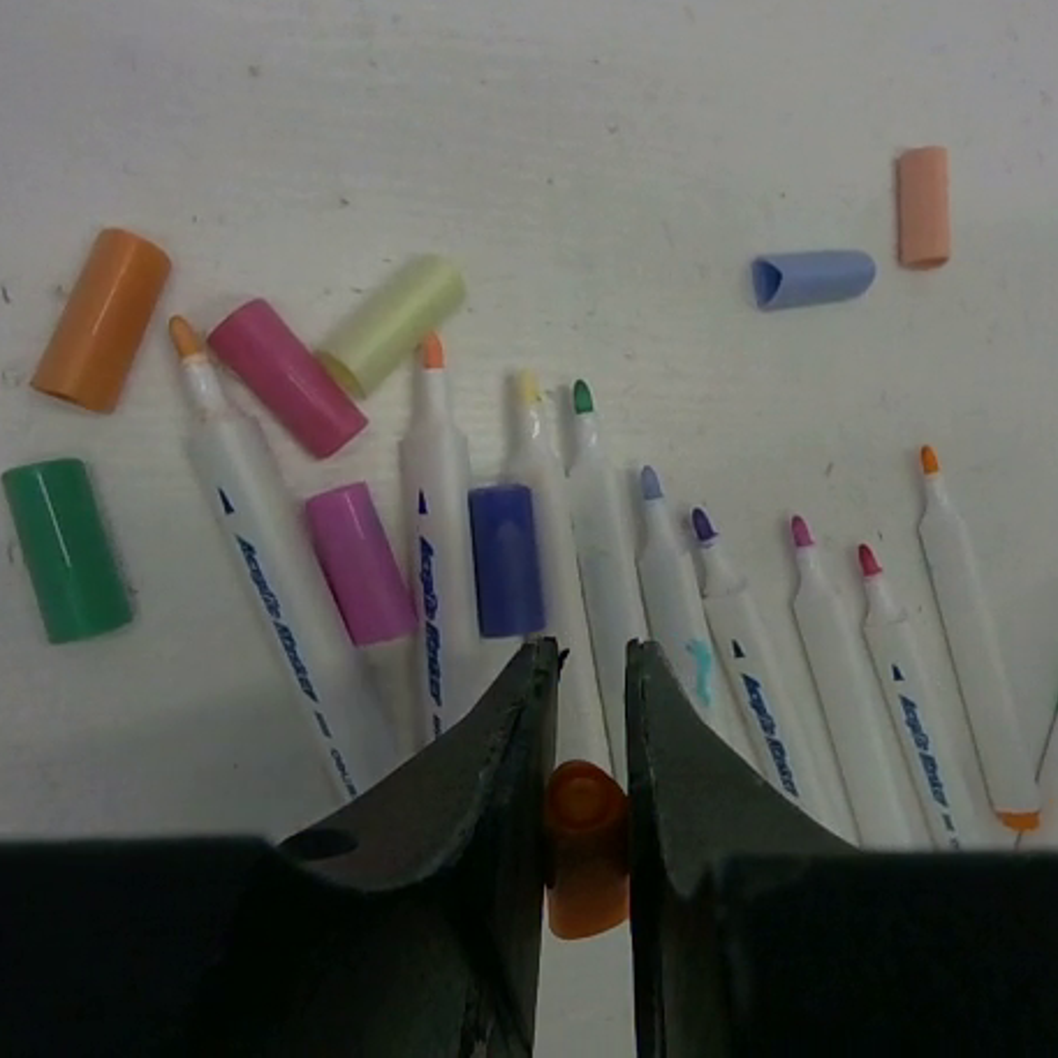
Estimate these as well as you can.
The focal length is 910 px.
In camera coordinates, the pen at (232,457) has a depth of 0.163 m.
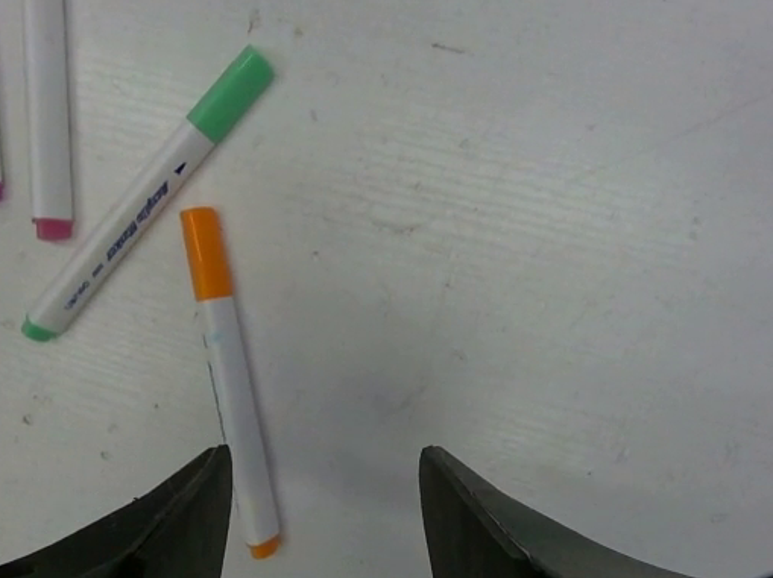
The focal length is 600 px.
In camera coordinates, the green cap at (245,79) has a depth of 0.188 m.
